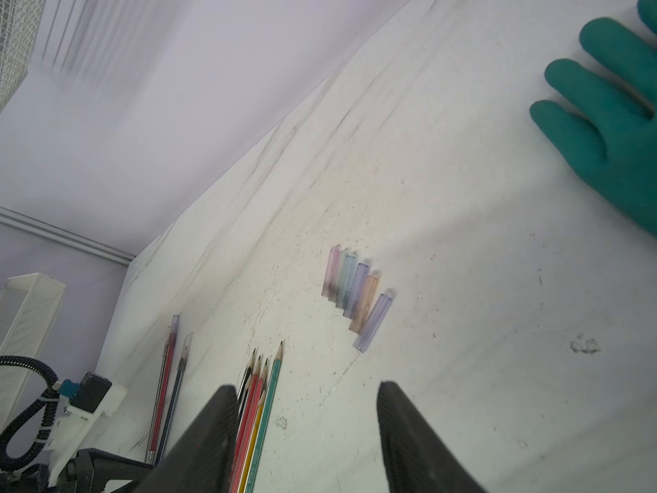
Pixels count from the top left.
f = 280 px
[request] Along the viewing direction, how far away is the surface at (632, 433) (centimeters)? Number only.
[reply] 13.8
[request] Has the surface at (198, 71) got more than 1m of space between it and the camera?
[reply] Nope.
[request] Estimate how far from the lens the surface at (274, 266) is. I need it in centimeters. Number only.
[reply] 34.5
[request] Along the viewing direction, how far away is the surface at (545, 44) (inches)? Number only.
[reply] 9.0
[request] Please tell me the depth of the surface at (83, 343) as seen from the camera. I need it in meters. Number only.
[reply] 0.691
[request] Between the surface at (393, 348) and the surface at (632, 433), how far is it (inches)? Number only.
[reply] 4.6
